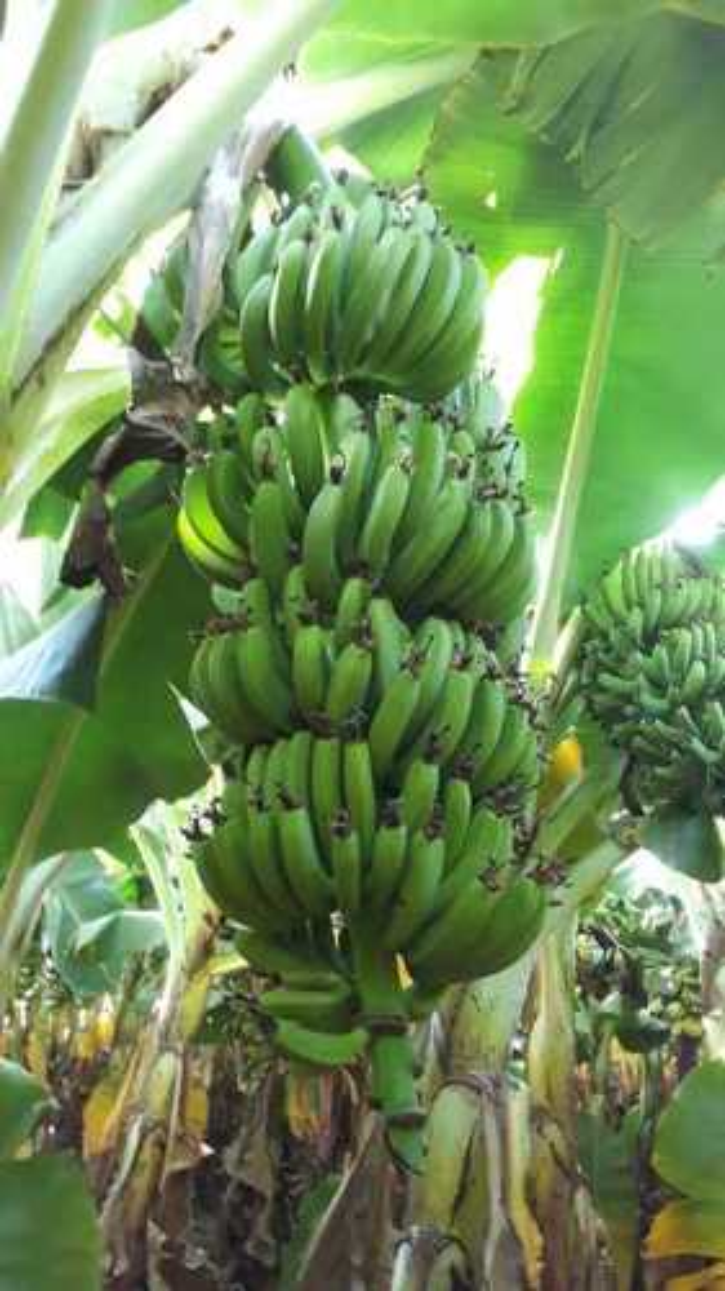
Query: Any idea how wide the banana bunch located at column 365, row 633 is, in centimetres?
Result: 32.8cm
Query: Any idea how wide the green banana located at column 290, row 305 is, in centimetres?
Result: 3.6cm
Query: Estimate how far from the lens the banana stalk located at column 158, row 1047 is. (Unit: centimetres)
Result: 368.9cm
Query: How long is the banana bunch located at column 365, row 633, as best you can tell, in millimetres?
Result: 1007mm
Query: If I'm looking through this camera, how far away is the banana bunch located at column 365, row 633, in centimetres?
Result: 218.8cm
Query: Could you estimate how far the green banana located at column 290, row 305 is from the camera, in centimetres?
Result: 235.9cm
